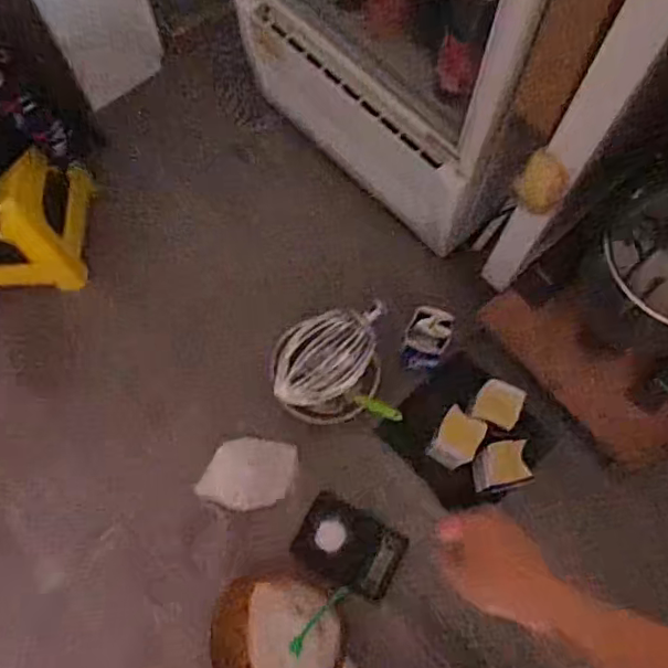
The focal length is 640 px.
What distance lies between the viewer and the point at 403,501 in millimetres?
1241

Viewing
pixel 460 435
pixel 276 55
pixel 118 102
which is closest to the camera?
pixel 460 435

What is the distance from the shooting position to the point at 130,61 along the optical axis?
1.57 m

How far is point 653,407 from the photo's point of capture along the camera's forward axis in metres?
1.26

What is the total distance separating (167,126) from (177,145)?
0.181ft

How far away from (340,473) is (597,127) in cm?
76.0

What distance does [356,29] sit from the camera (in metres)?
1.17

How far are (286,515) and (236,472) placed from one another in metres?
0.13

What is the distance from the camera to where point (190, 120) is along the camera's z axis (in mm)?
1682

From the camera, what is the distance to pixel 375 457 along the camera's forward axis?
1.25 m

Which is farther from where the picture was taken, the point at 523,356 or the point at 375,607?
the point at 523,356

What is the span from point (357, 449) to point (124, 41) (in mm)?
1119

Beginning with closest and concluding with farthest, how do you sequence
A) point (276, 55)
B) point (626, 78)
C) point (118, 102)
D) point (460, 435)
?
point (626, 78), point (460, 435), point (276, 55), point (118, 102)

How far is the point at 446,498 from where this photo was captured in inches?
50.71

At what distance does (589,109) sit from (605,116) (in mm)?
28

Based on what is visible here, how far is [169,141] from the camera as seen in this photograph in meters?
1.69

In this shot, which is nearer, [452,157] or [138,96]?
[452,157]

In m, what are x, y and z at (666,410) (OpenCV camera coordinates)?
(0.651, 0.149, 1.247)

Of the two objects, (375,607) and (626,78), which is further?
(375,607)

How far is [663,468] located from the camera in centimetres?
128.7

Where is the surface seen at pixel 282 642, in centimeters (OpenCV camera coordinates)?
(-9.4, 55.9, 115.8)

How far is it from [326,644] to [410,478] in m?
0.34

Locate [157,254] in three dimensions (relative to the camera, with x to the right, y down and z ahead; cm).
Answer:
(-43.0, -19.3, 155.2)
